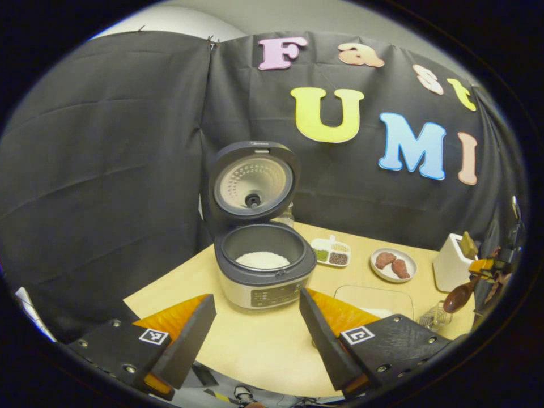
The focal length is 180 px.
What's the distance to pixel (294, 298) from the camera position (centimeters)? ~38.2 cm
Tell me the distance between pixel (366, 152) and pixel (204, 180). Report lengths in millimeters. ~915 mm
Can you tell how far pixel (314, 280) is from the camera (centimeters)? ~50.3 cm
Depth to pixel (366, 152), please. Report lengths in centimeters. ~72.0 cm
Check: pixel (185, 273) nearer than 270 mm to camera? No
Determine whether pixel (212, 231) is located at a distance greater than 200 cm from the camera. No
